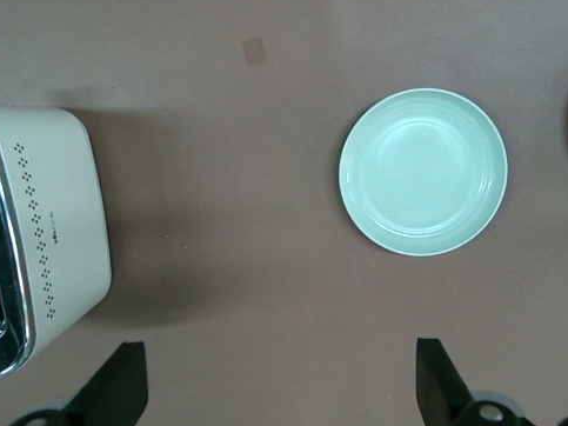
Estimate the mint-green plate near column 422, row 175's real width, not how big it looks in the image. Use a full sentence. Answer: The breadth of the mint-green plate near column 422, row 175 is about 198 millimetres.
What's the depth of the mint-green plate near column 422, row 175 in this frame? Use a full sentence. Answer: Looking through the camera, the mint-green plate near column 422, row 175 is about 554 millimetres away.
